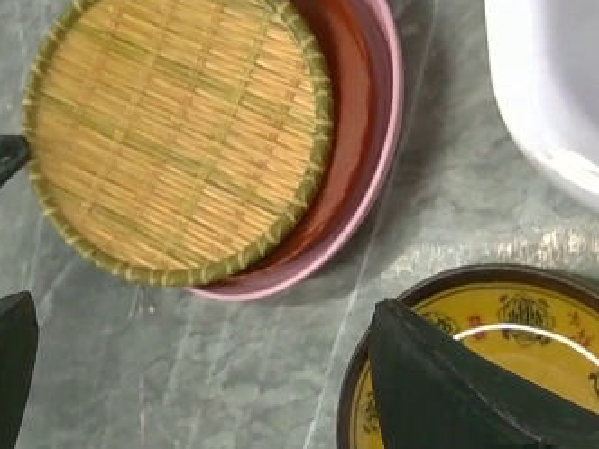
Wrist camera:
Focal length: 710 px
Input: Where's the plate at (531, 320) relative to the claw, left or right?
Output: right
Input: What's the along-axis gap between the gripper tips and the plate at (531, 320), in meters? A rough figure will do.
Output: 0.07 meters
